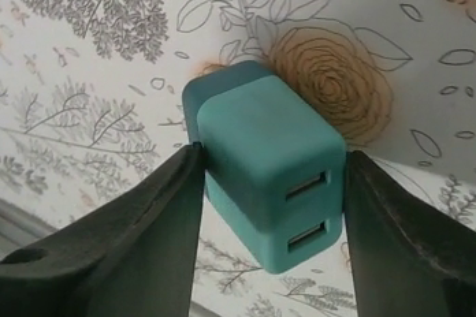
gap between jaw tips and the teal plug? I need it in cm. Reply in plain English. 2.3 cm.
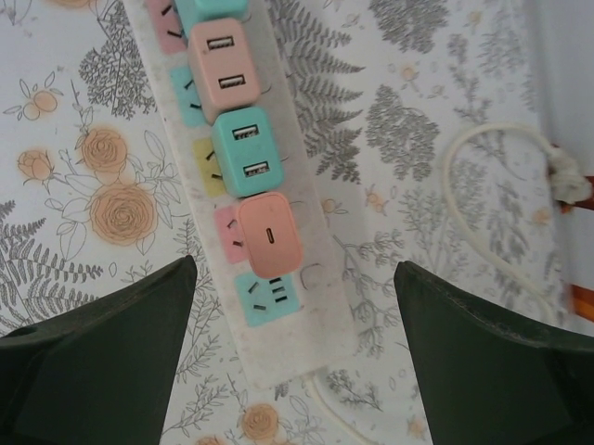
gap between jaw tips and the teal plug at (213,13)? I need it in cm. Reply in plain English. 12.2 cm.
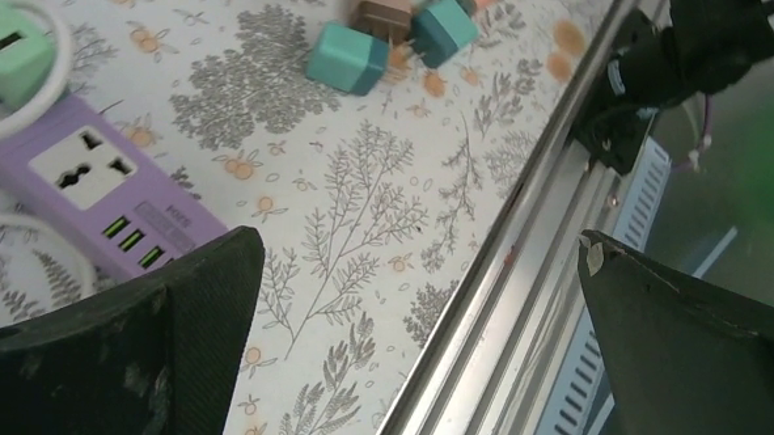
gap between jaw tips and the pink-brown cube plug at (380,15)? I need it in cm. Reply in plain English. 25.8 cm.
